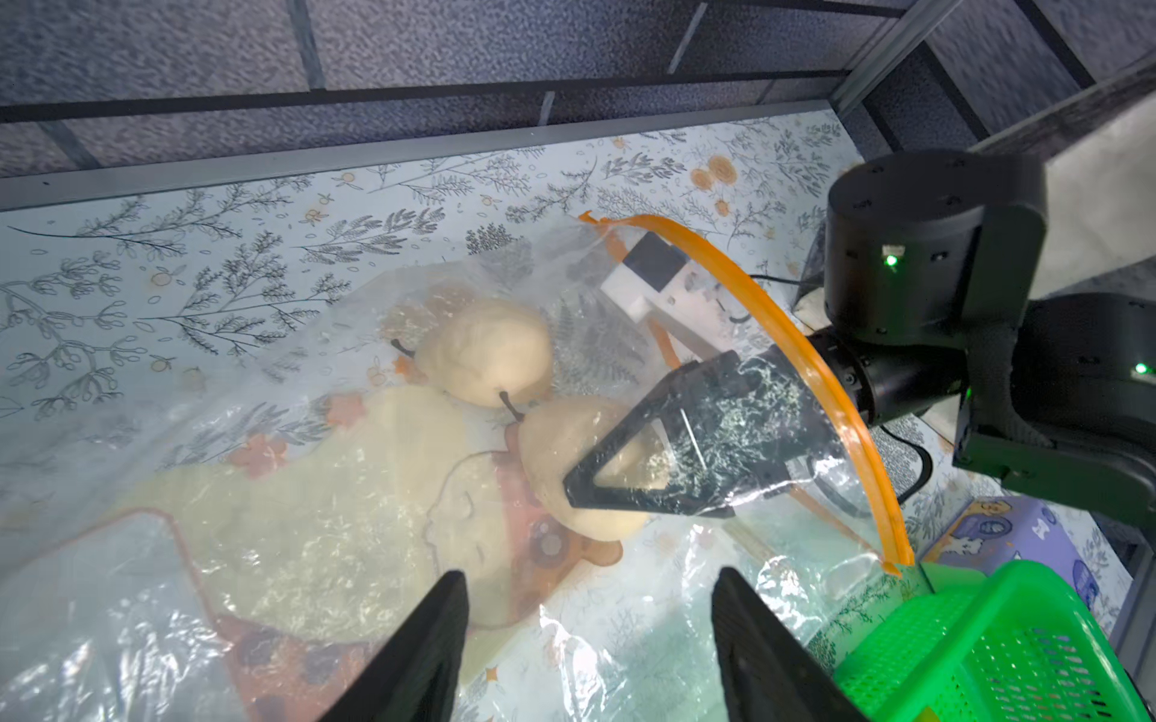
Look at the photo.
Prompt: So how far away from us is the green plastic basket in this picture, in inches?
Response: Somewhere near 13.2 inches.

